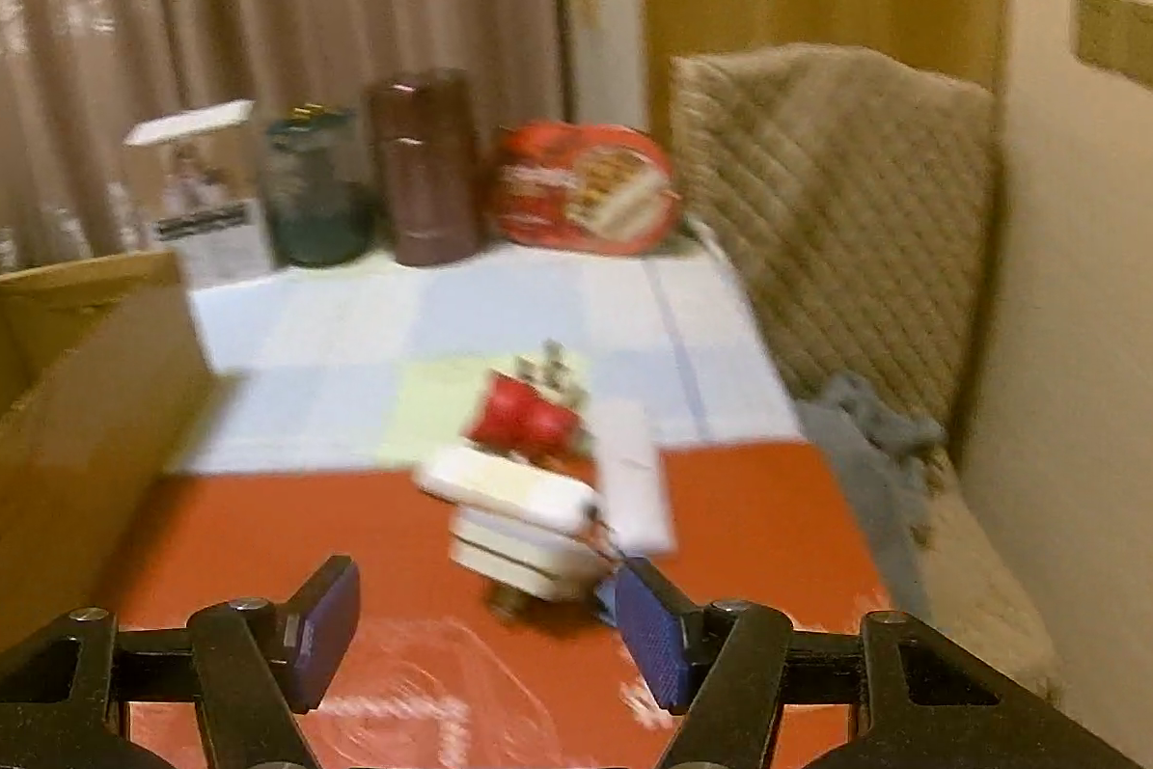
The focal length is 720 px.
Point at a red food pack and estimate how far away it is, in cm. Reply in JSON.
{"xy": [577, 186], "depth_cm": 71.5}
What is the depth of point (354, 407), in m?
0.548
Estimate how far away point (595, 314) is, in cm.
63.0
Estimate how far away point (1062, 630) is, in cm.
67.4
